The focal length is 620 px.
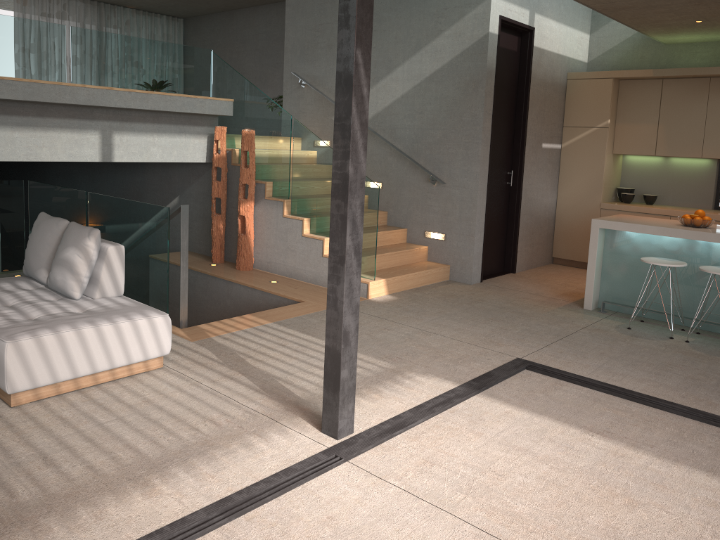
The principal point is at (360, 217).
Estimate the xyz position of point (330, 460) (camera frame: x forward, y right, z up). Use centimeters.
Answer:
(304, -15, -119)

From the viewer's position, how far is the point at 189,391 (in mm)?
3750

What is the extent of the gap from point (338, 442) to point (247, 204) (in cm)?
426

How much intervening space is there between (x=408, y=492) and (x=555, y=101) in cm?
635

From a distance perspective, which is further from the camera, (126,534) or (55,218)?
(55,218)

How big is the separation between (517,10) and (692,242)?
10.5 feet

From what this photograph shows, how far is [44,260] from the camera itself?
14.9ft

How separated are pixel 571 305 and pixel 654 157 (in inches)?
120

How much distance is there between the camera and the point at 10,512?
2493 mm

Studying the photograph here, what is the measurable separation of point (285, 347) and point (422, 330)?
1218mm

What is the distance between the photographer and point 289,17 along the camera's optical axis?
8.72m

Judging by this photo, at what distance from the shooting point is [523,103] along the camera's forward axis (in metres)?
7.49

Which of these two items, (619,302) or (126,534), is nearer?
(126,534)

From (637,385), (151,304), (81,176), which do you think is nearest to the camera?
(637,385)

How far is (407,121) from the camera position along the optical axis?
294 inches

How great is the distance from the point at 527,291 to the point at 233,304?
3.21 metres

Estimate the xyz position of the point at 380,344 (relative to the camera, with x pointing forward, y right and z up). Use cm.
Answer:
(479, 16, -97)

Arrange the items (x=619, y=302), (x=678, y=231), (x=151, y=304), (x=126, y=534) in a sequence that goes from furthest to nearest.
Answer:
(x=619, y=302), (x=678, y=231), (x=151, y=304), (x=126, y=534)

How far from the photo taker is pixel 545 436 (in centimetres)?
342

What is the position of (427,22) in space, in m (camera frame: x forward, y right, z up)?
(7.18, 0.78, 2.25)

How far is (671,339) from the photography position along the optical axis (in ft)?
17.3

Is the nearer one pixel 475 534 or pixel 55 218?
pixel 475 534

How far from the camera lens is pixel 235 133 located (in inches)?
297
